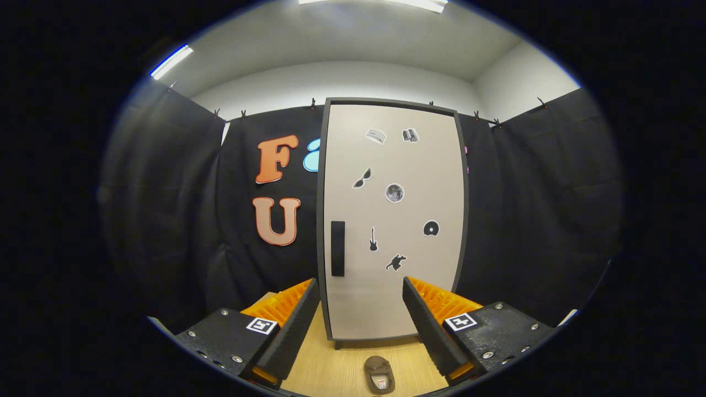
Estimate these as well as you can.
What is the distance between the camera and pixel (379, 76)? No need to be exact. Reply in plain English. About 1.14 meters.
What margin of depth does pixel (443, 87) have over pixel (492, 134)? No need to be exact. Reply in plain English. Roughly 0.26 meters.
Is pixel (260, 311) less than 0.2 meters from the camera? Yes.
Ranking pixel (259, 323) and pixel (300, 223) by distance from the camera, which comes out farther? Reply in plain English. Farther: pixel (300, 223)
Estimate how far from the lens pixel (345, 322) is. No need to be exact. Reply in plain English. I'd say 0.38 meters.
